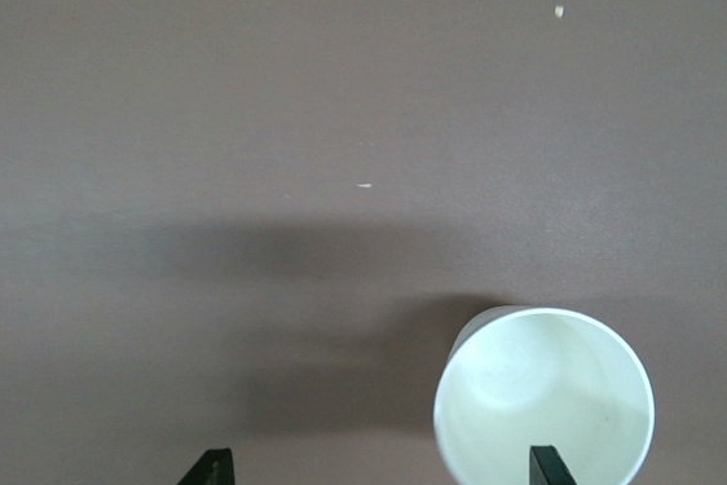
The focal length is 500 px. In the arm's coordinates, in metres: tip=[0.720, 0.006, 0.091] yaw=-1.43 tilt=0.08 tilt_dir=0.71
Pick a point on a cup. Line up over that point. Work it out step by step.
Cup: pixel (533, 374)
Going straight down, the gripper lands at: (399, 380)
Error right in the picture ≈ 0.067 m
Error up in the picture ≈ 0.005 m
Picture right, in the arm's axes = (cos(yaw), sin(yaw)) = (cos(-1.43), sin(-1.43)) = (0.140, -0.990)
Picture up, in the arm's axes = (-sin(yaw), cos(yaw)) = (0.990, 0.140)
Move = error right × picture right + error up × picture up = 0.067 × (0.140, -0.990) + 0.005 × (0.990, 0.140) = (0.014, -0.066) m
New position = tip + move = (0.720, 0.006) + (0.014, -0.066) = (0.734, -0.060) m
Length of the move = √(0.014² + (-0.066)²) = 0.067 m
Lined up to begin with (within 0.02 m)? 0.067 ≥ 0.02, so no
